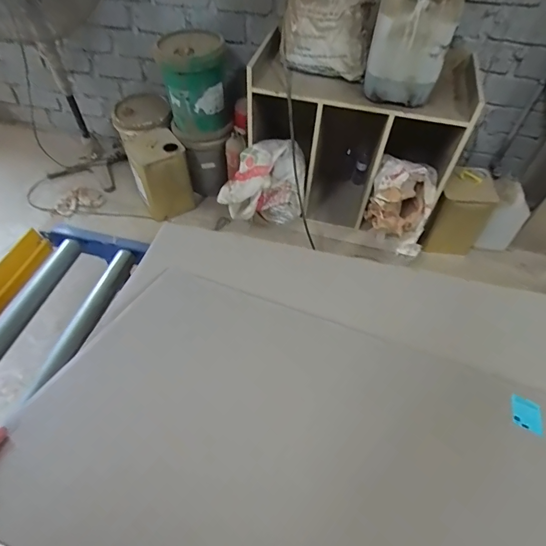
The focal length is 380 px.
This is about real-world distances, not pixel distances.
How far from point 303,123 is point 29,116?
1.775 meters

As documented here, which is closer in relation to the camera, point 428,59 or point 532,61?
point 428,59

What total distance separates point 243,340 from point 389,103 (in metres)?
1.174

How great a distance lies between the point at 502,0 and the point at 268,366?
172.5 cm

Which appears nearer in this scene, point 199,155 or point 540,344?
point 540,344

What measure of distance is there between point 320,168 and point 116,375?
170.4 cm

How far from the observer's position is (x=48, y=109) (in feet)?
7.453

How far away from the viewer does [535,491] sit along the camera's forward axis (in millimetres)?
682

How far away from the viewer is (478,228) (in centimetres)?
188.9

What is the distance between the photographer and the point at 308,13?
1339 mm

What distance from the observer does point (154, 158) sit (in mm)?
1807

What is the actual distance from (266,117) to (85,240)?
0.877m

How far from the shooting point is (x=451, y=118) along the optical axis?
139.7 cm

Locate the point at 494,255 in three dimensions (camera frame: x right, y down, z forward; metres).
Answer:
(1.124, -0.088, 1.928)

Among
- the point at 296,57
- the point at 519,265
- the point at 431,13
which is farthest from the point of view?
the point at 519,265

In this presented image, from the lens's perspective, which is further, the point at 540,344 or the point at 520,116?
the point at 520,116

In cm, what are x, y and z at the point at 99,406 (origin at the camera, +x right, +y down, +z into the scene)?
(-24.0, 18.5, 52.7)

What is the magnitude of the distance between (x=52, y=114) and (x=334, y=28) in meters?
1.842

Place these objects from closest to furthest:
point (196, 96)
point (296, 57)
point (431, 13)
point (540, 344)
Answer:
point (540, 344) → point (431, 13) → point (296, 57) → point (196, 96)

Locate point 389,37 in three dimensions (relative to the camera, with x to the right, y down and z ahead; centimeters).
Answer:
(38.4, -77.4, 125.0)

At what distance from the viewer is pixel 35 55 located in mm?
1894

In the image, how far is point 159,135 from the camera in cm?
183.9

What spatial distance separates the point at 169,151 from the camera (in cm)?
180.3
